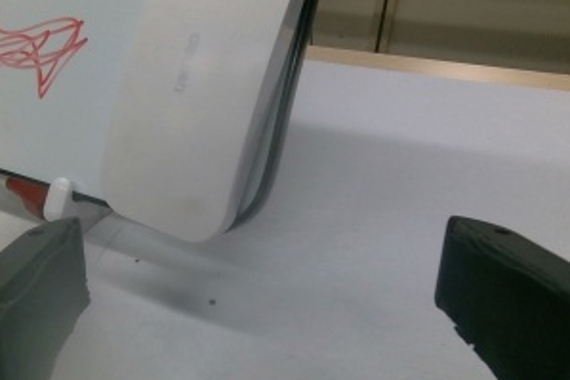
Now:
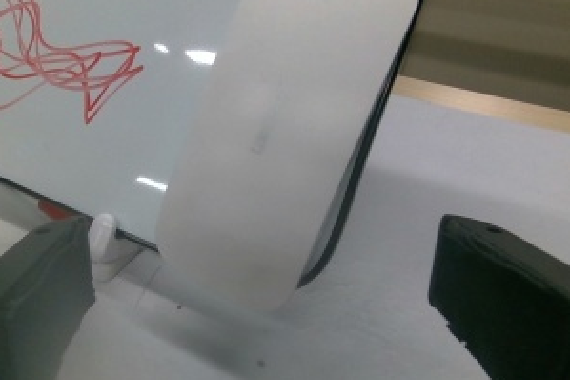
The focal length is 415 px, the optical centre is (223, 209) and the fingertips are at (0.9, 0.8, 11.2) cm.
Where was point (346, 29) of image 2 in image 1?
out of view
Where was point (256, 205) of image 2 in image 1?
[183, 142]
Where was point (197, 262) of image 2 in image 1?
[138, 204]
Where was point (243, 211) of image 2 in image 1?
[172, 149]
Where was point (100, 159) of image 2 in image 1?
[54, 129]
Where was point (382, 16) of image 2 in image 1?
out of view
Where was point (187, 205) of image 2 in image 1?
[126, 155]
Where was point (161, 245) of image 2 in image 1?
[107, 197]
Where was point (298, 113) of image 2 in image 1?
[213, 51]
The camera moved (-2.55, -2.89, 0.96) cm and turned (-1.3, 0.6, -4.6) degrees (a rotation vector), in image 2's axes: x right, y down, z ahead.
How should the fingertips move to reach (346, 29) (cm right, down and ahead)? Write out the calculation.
In image 1: out of view, so can't triangulate
Depth by eye ≈ 13.9 cm
Right of the camera = (x − centre x) × depth ÷ focal length = (346 − 223) × 13.9 ÷ 415 = 4.1 cm
Down from the camera = (y − centre y) × depth ÷ focal length = (29 − 209) × 13.9 ÷ 415 = -6.0 cm
Offset = (right, down, depth) − fingertips = (4.1, -6.0, 13.9) − (0.9, 0.8, 11.2) = (3.2, -6.8, 2.7) cm
Would closing now pinch that exact spot? no
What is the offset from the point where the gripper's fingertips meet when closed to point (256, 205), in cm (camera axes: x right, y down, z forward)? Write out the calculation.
In image 1: (183, 142)
Lens distortion: small
Corrected for the turn = (183, 142) rotated by (1.3, -0.6, 4.6) degrees = (184, 129)
Parallax in y = 129 − 205 = -76 px
Pixels from centre = 129 − 209 = -80 px
Depth = (focal length × move down − pixels from centre × move ahead) ÷ parallax = (415 × (-2.89) − (-80) × 0.96) ÷ (-76) = (-1199.35 − (-76.8)) ÷ (-76) = -1122.55 ÷ (-76) = 14.8 cm
Right of the camera = (x − centre x) × depth ÷ focal length = (256 − 223) × 14.8 ÷ 415 = 1.2 cm
Down from the camera = (y − centre y) × depth ÷ focal length = (205 − 209) × 14.8 ÷ 415 = -0.1 cm
Offset = (right, down, depth) − fingertips = (1.2, -0.1, 14.8) − (0.9, 0.8, 11.2) = (0.3, -0.9, 3.6) cm
Would closing now pinch that exact spot? no
